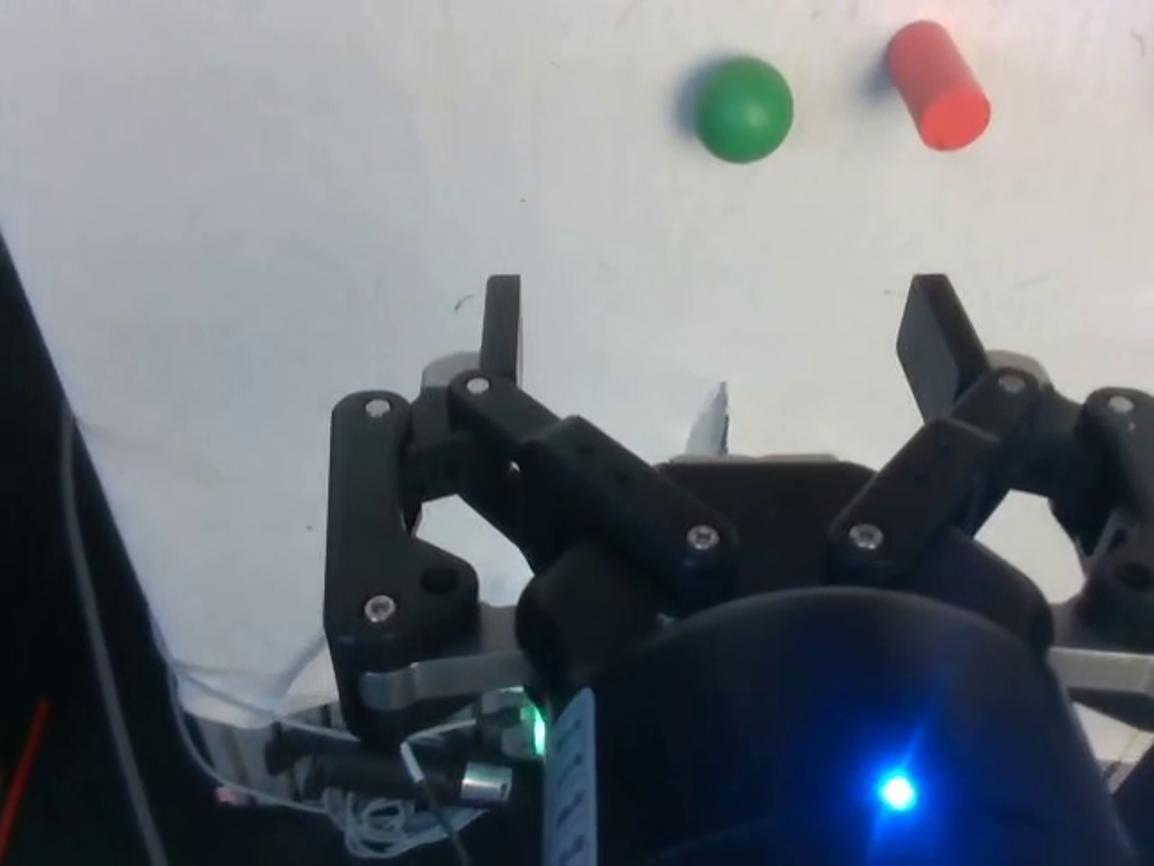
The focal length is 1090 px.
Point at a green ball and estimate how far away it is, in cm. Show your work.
Position in the image: (743, 100)
Endpoints: (696, 110), (792, 110)
Size in pixels = 792 - 696 = 96 px
Real size ~ 4.1 cm
Distance from the camera = focal length * real size / size in pixels = 1090 * 4.1 / 96 = 46.6 cm
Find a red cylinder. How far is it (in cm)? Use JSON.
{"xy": [947, 103], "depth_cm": 44.2}
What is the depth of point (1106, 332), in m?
0.61
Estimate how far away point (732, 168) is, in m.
0.53
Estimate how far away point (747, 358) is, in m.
0.62
